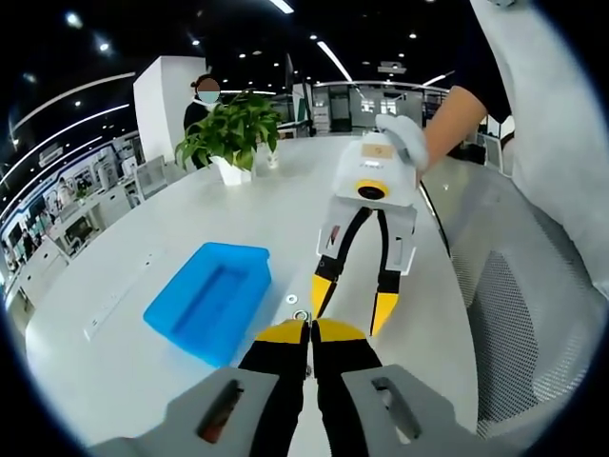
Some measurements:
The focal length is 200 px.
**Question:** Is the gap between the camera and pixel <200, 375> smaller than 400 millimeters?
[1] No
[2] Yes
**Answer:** 2

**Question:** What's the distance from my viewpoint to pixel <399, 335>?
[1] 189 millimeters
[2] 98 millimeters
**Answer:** 1

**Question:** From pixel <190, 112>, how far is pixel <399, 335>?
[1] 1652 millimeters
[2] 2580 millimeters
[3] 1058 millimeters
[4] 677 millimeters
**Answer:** 1

